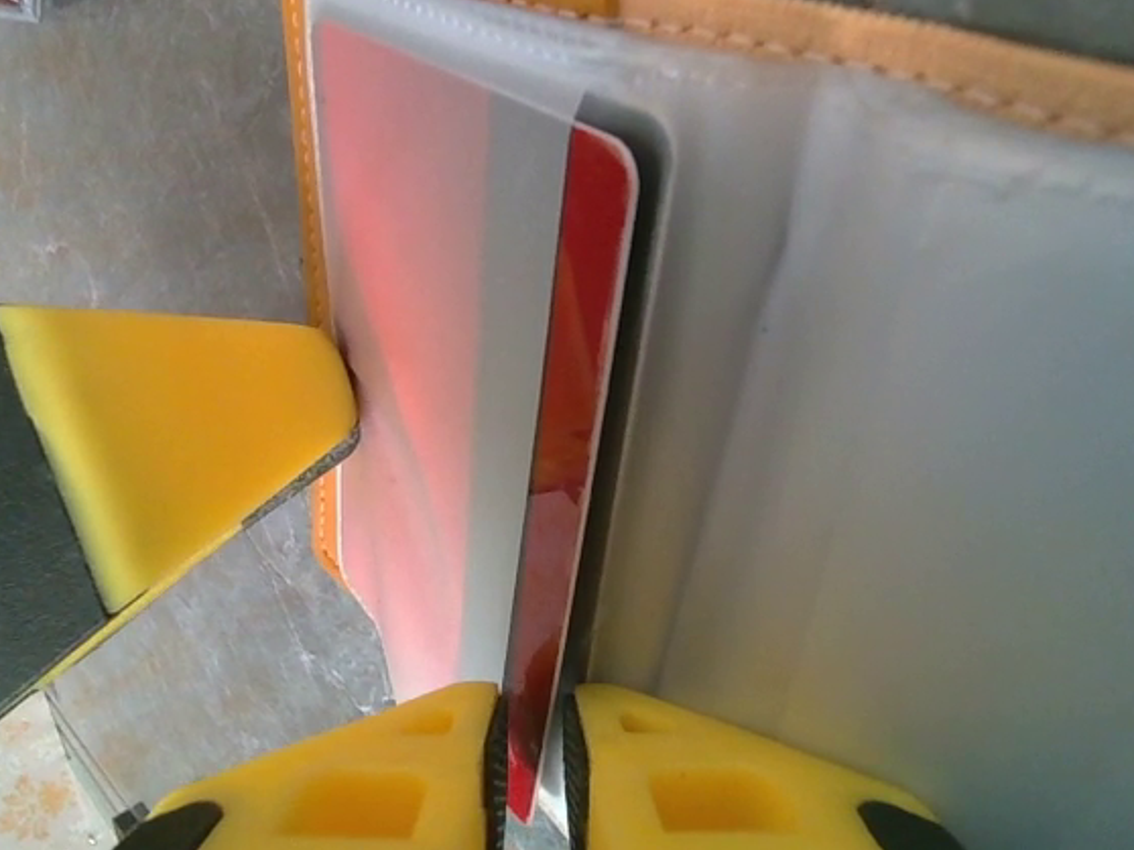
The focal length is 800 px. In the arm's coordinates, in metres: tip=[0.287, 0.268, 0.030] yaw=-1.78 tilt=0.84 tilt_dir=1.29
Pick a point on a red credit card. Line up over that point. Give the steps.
Red credit card: pixel (578, 444)
Spot straight below the gripper: (537, 715)
Error right in the image: about 0.006 m
Error up in the image: about 0.037 m
Image right, in the arm's axes = (cos(yaw), sin(yaw)) = (cos(-1.78), sin(-1.78)) = (-0.208, -0.978)
Image up, in the arm's axes = (-sin(yaw), cos(yaw)) = (0.978, -0.208)
Move = error right * image right + error up * image up = 0.006 * (-0.208, -0.978) + 0.037 * (0.978, -0.208) = (0.035, -0.014) m
New position = tip + move = (0.287, 0.268) + (0.035, -0.014) = (0.322, 0.254) m
Distance to move = sqrt(0.035^2 + (-0.014)^2) = 0.038 m
Lined up before moving (within 0.02 m)? 0.038 >= 0.02, so no
